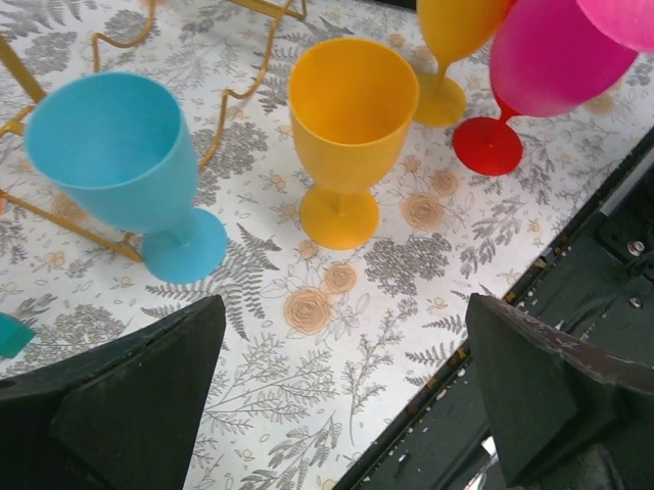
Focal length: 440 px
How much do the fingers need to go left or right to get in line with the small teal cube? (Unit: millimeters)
The TCP must translate sideways to align with the small teal cube, by 262 mm to the left.
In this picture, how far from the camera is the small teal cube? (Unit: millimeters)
The distance from the camera to the small teal cube is 331 mm.
